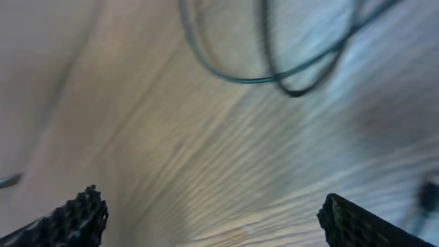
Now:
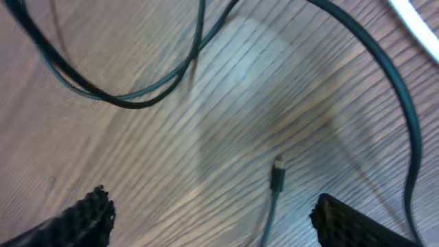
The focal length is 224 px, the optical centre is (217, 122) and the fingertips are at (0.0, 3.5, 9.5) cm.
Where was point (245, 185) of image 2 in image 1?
[381, 193]
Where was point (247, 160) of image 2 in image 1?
[390, 167]
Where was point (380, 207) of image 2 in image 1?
out of view
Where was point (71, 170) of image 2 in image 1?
[193, 142]
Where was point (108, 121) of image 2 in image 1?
[233, 102]
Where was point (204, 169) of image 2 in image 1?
[331, 166]
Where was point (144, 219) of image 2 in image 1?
[253, 200]
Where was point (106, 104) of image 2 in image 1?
[235, 87]
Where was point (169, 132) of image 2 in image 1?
[298, 121]
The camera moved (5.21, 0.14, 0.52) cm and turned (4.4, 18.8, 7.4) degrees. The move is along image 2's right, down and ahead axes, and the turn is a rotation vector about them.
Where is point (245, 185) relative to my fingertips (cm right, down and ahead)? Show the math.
Same point in image 1: (381, 193)
Lens distortion: small
With the camera's turn undone = (381, 193) rotated by (-4.4, -18.8, -7.4) degrees = (297, 185)
Disparity in x = 297 - 245 = 52 px
Pixels from centre = 297 - 217 = 80 px
Depth = (focal length × move right - pixels from centre × move ahead) / disparity = (224 × 5.21 - 80 × 0.52) / 52 = (1167.04 - 41.6) / 52 = 1125.44 / 52 = 21.6 cm
Right of the camera = (x - centre x) × depth / focal length = (245 - 217) × 21.6 / 224 = 2.7 cm
Down from the camera = (y - centre y) × depth / focal length = (185 - 122) × 21.6 / 224 = 6.1 cm
From the fingertips = (right, down, depth) - fingertips = (2.7, 6.1, 21.6) - (0.0, 3.5, 9.5) = (2.7, 2.6, 12.1) cm
Between the fingers? no
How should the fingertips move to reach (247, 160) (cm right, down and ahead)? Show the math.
Same point in image 1: (390, 167)
Lens distortion: small
With the camera's turn undone = (390, 167) rotated by (-4.4, -18.8, -7.4) degrees = (300, 161)
Disparity in x = 300 - 247 = 53 px
Pixels from centre = 300 - 217 = 83 px
Depth = (focal length × move right - pixels from centre × move ahead) / disparity = (224 × 5.21 - 83 × 0.52) / 53 = (1167.04 - 43.16) / 53 = 1123.88 / 53 = 21.2 cm
Right of the camera = (x - centre x) × depth / focal length = (247 - 217) × 21.2 / 224 = 2.8 cm
Down from the camera = (y - centre y) × depth / focal length = (160 - 122) × 21.2 / 224 = 3.6 cm
From the fingertips = (right, down, depth) - fingertips = (2.8, 3.6, 21.2) - (0.0, 3.5, 9.5) = (2.8, 0.1, 11.7) cm
Between the fingers? no
